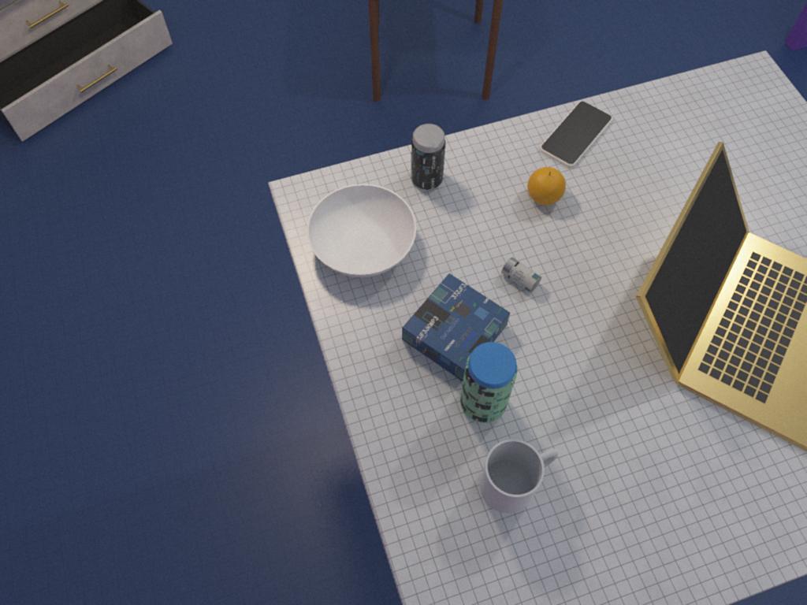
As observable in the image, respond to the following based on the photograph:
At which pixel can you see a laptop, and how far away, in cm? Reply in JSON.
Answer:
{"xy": [731, 309], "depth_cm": 128.0}

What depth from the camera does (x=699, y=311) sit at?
124.2cm

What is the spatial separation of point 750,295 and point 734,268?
57 mm

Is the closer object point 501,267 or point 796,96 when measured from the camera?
point 501,267

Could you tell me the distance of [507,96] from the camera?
2.69 meters

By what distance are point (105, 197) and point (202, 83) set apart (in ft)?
1.84

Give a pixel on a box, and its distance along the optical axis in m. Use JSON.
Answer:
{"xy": [454, 324], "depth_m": 1.228}

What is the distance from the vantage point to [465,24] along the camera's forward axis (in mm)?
2858

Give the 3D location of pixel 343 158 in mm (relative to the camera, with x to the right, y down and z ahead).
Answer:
(-198, -479, 2552)

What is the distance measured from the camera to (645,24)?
9.376 feet

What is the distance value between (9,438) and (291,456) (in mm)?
773

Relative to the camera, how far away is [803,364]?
123.2 centimetres

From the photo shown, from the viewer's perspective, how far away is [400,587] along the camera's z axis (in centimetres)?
108.0

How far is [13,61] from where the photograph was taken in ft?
8.58

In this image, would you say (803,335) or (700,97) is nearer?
(803,335)

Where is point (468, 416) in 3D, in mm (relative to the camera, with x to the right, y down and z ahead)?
(101, 177, 1193)

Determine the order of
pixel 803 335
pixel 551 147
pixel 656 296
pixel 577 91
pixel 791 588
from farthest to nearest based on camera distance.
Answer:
pixel 577 91 → pixel 791 588 → pixel 551 147 → pixel 803 335 → pixel 656 296

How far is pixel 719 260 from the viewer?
4.189 feet

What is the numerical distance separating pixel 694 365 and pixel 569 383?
0.667 feet
